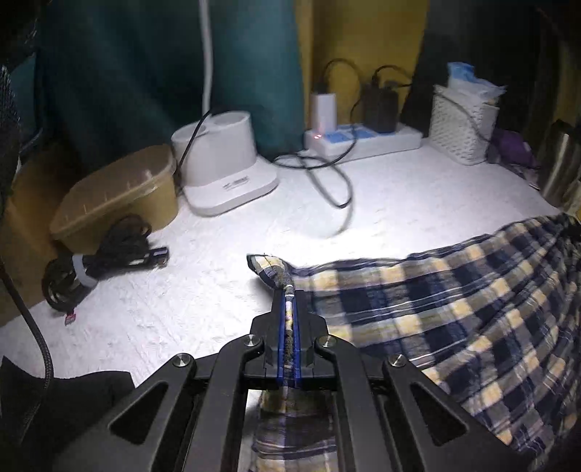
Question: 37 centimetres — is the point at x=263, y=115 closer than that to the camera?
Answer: yes

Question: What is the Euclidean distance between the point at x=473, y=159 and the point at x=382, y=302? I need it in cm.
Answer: That's roughly 32.4 centimetres.

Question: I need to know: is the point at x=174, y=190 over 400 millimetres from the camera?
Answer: no

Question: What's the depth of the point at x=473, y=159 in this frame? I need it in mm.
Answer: It's about 258 millimetres away.

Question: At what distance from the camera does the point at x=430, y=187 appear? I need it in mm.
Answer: Somewhere near 230 millimetres.

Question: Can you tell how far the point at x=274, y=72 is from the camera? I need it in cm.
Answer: Around 18.1 centimetres.

